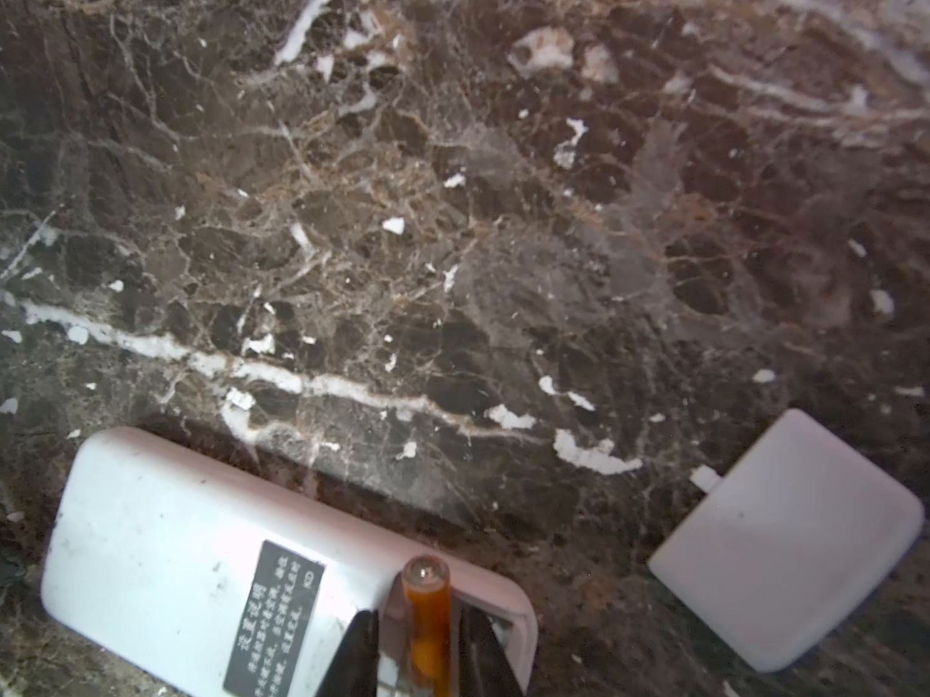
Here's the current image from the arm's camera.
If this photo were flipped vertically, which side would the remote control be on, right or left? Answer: left
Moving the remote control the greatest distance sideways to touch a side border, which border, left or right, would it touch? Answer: right
